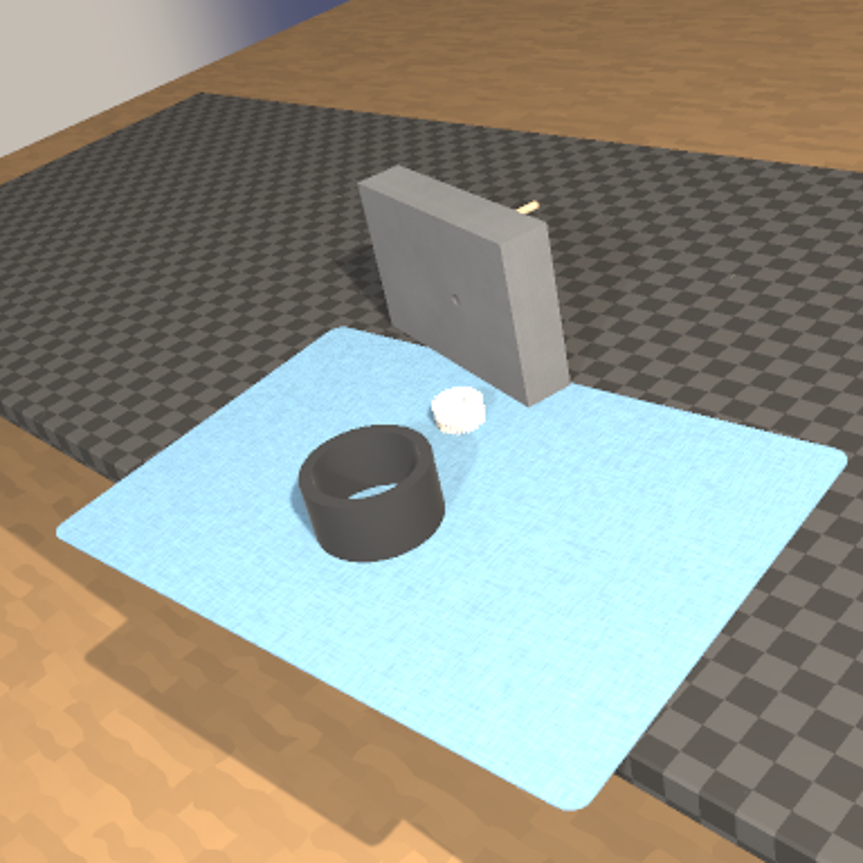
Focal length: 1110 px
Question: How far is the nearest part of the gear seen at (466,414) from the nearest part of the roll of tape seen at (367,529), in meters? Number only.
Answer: 0.057

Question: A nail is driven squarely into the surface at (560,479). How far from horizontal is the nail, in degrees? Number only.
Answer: 90

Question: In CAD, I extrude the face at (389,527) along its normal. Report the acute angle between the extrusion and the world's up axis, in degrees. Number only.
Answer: 90

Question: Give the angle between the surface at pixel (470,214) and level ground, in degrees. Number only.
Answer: 0

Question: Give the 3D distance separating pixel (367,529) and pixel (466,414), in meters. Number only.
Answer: 0.154

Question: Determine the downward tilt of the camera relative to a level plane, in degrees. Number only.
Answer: 33

